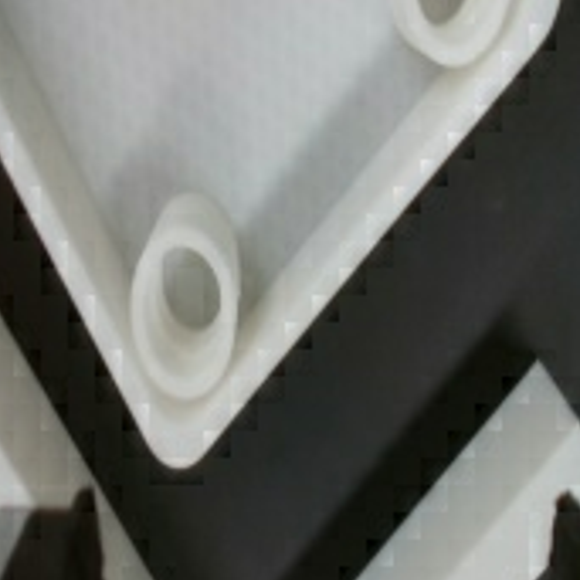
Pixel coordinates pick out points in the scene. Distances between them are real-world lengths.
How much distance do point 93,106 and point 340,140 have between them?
3.39 inches

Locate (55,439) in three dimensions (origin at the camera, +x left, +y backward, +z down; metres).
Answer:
(0.083, -0.191, 0.030)

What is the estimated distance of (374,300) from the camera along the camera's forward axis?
7.93 inches

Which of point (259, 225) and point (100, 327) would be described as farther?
point (259, 225)

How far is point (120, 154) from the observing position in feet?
0.613

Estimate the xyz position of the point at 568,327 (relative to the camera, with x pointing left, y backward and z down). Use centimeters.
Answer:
(-10.7, -20.7, 0.8)

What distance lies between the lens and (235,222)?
0.193 metres

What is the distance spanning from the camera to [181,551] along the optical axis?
218 mm

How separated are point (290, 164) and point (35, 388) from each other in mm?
101

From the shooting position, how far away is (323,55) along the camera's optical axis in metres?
0.183

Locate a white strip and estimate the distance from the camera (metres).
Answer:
(415, 534), 0.211 metres

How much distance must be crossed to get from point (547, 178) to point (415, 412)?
6.9cm

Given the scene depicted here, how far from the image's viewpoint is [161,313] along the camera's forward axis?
0.185 metres

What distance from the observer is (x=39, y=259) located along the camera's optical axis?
19.3cm

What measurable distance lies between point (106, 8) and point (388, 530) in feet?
0.504

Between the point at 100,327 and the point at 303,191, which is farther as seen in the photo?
the point at 303,191

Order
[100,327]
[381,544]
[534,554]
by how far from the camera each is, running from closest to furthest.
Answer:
[100,327] < [534,554] < [381,544]

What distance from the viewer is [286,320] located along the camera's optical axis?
172 mm
